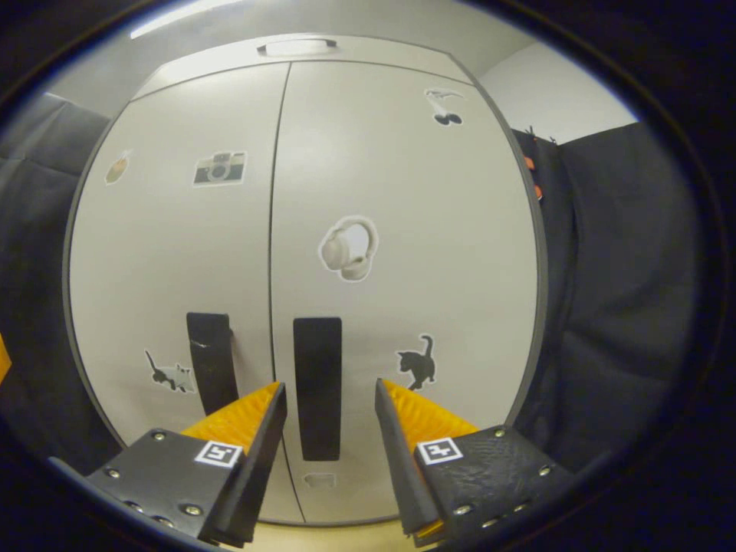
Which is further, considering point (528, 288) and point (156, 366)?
point (528, 288)

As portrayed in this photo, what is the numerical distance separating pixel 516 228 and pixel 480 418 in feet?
0.748

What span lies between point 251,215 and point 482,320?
8.72 inches

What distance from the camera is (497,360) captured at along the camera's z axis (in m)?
0.209

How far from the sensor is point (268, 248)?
0.565 feet

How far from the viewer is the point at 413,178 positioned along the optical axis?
0.197 meters

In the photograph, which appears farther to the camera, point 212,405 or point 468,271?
point 468,271

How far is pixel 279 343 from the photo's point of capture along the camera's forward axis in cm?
16.9

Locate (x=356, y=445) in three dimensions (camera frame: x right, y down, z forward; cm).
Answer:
(-0.3, 17.9, 18.0)

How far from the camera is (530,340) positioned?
21.8 centimetres

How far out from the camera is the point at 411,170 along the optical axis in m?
0.198

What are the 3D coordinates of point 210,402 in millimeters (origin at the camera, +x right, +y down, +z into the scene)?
(-118, 113, 138)

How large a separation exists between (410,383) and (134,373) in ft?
0.877

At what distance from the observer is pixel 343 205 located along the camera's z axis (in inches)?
7.26

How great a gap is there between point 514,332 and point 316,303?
0.198m

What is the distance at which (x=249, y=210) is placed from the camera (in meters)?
0.169

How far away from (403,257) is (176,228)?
192mm

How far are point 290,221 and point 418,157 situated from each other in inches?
5.26

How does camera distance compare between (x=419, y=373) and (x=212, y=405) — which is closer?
(x=212, y=405)

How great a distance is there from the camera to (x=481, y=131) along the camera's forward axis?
8.67 inches

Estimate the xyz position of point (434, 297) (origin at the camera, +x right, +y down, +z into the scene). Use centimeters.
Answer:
(5.5, 2.0, 19.6)
